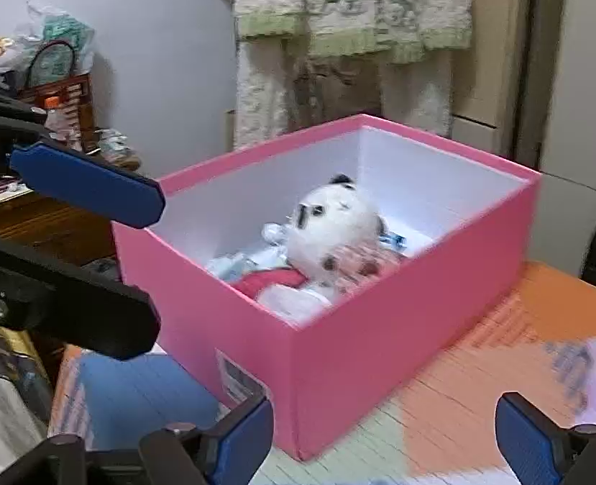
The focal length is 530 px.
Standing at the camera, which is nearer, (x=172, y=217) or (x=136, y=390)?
(x=136, y=390)

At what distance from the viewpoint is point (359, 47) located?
1.064 meters

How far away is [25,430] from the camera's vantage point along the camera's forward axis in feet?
2.375

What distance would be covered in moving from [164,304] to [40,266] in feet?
0.823

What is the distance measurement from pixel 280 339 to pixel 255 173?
241mm

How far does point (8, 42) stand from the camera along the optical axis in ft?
3.611

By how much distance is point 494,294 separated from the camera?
43.5 cm

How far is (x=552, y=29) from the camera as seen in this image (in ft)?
3.538

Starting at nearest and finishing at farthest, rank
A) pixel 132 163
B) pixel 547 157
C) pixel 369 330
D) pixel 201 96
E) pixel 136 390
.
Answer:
pixel 369 330, pixel 136 390, pixel 547 157, pixel 132 163, pixel 201 96

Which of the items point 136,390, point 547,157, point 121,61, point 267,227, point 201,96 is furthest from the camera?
point 201,96

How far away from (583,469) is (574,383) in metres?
0.328

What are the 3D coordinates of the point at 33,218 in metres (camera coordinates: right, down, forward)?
(-0.599, -0.063, 1.104)

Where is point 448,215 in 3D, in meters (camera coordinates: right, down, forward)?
(0.144, -0.027, 0.503)

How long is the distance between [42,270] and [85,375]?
0.303 meters

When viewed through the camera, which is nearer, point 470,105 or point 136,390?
point 136,390

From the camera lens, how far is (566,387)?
0.351m

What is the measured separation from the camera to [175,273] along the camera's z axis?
1.058 ft

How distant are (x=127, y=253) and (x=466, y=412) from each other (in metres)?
0.265

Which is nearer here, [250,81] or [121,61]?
[250,81]

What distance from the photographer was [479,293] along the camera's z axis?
0.406m

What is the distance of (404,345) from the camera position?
339 millimetres

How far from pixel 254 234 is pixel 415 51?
0.861 metres

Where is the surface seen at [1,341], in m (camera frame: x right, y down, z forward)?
(-0.576, 0.173, 0.907)
